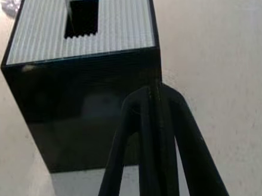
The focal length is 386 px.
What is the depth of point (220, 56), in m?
0.53
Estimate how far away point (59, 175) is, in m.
0.42
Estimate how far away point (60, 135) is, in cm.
36.3
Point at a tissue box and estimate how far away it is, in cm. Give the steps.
Location: (82, 64)
Opposite edges: (9, 87), (160, 63)
Span in pixels = sqrt((160 - 9)^2 + (87 - 63)^2) = 153 px
Physical span ≈ 12.6 cm
Distance = focal length * physical span / span in pixels = 386 * 12.6 / 153 = 31.8 cm
